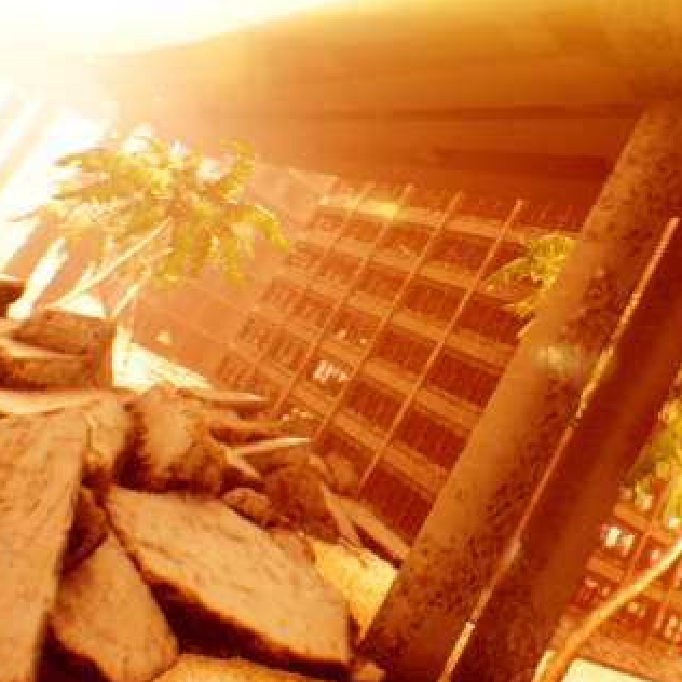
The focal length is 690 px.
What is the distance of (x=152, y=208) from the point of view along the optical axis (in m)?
28.0

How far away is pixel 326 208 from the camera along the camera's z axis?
49.6 meters

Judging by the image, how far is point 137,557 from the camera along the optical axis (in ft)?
37.0

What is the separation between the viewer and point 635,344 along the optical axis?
15412 millimetres

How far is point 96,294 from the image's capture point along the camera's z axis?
75.4 meters

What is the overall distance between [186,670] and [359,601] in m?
7.63

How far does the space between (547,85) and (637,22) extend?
21.0 feet

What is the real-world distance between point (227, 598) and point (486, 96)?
17.3 m

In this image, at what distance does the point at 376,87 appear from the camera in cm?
2681

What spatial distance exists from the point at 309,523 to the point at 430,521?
7609 mm

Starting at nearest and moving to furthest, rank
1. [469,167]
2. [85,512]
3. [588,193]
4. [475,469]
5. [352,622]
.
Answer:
[85,512] < [475,469] < [352,622] < [588,193] < [469,167]

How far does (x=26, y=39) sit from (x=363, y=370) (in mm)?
45518

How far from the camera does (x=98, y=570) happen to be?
1037 cm

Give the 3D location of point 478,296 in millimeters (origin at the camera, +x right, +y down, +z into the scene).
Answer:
(6853, -2265, 33125)

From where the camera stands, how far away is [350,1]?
21572 mm

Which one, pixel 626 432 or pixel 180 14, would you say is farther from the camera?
pixel 180 14

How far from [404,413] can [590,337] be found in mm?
19673

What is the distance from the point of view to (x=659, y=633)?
143 feet

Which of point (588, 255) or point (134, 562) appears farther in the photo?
point (588, 255)

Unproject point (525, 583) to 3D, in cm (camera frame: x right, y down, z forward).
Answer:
(411, 521, 1512)

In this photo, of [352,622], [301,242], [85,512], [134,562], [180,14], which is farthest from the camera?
[301,242]

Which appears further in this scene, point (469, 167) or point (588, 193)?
point (469, 167)

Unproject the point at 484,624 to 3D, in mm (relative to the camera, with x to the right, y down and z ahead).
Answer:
(3261, 6132, 15465)
